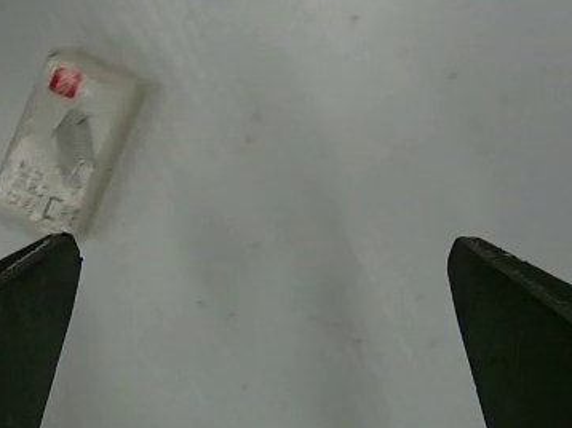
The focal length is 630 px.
* **foreground pick, point (510, 202) vs point (39, 360):** point (39, 360)
* **excess range of point (507, 115) relative to point (51, 348):** 0.085 meters
* **point (414, 342) z-depth:** 0.226 meters
